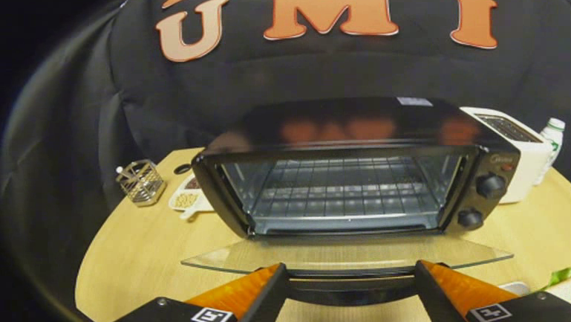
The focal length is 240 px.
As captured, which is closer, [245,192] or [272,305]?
[272,305]

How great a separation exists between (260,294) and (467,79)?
69.6 cm

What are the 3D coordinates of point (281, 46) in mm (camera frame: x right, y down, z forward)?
(-31, -328, 553)

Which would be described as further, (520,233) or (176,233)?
(176,233)

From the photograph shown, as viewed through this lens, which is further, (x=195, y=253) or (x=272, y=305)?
(x=195, y=253)

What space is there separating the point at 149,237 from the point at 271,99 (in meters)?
0.496

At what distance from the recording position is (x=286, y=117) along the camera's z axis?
0.331m

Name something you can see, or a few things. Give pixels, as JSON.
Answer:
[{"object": "door handle", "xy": [347, 282]}]

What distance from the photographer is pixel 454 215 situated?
244 mm

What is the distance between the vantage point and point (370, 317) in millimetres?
223

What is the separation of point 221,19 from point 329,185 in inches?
21.91

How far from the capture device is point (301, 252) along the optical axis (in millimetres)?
332

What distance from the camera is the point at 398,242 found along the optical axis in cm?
30.5

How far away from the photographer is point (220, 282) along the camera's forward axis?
0.318m

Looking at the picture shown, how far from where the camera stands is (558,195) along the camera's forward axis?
27.0cm

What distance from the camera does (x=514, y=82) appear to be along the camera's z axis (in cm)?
42.7

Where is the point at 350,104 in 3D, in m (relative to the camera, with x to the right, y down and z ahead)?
(0.094, -0.099, 0.349)

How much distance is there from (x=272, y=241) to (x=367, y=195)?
6.82 inches
